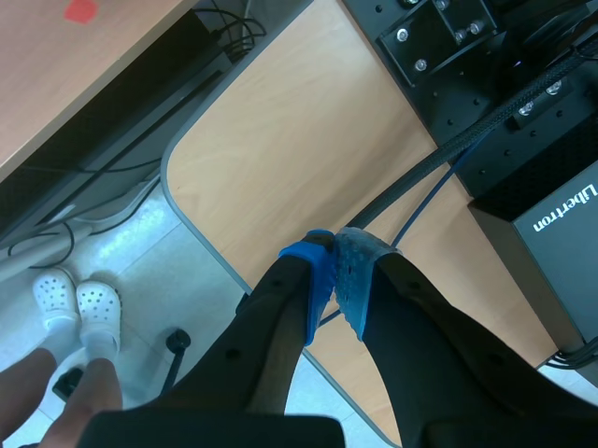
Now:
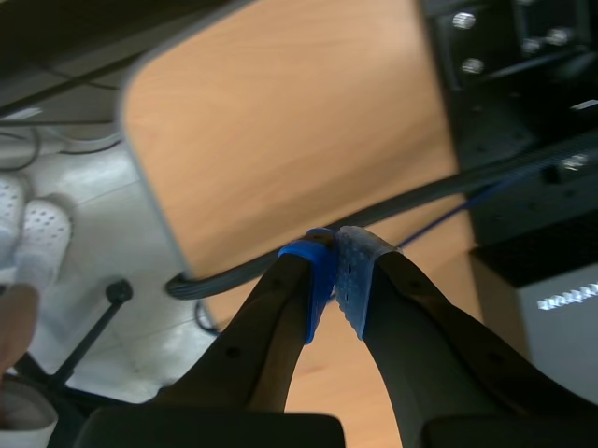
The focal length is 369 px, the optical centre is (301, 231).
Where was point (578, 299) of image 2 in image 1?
[561, 214]
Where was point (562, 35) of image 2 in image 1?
[476, 26]
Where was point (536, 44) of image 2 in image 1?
[462, 35]
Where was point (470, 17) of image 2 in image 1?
[403, 31]
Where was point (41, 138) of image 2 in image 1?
[72, 228]
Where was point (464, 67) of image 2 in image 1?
[416, 67]
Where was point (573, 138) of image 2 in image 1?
[514, 96]
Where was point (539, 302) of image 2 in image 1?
[534, 226]
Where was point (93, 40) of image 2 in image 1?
[110, 136]
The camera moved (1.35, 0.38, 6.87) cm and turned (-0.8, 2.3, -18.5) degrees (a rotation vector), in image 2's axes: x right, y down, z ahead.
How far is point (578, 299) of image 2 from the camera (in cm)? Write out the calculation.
Same point in image 1: (561, 214)
Lens distortion: small
Corrected for the turn = (561, 214) rotated by (0.8, -2.3, 18.5) degrees = (533, 288)
Disparity in x = 533 - 578 = -45 px
Pixels from centre = 533 - 301 = 232 px
Depth = (focal length * move right - pixels from centre * move ahead) / disparity = (369 * 1.35 - 232 * 6.87) / (-45) = (498.15 - 1593.84) / (-45) = -1095.69 / (-45) = 24.3 cm
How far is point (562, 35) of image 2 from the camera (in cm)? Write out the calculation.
Same point in image 1: (476, 26)
Lens distortion: small
Corrected for the turn = (476, 26) rotated by (0.8, -2.3, 18.5) degrees = (515, 87)
Disparity in y = 87 - 35 = 52 px
Pixels from centre = 87 - 231 = -144 px
Depth = (focal length * move down - pixels from centre * move ahead) / disparity = (369 * 0.38 - (-144) * 6.87) / 52 = (140.22 - (-989.28)) / 52 = 1129.5 / 52 = 21.7 cm
